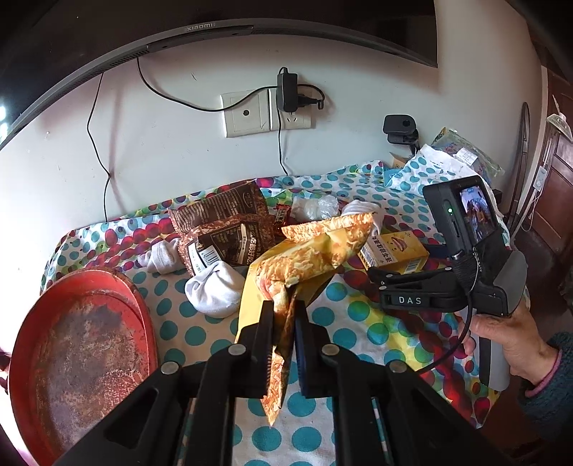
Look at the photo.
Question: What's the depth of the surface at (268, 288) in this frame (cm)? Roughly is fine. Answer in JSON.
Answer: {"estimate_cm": 12}

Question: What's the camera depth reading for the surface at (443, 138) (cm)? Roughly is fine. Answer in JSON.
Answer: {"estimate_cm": 44}

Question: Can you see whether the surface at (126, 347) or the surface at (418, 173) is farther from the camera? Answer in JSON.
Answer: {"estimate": "surface at (418, 173)"}

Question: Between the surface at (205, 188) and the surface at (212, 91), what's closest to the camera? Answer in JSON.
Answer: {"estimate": "surface at (212, 91)"}

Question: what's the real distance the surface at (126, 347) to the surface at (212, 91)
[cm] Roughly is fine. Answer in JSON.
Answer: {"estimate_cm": 41}

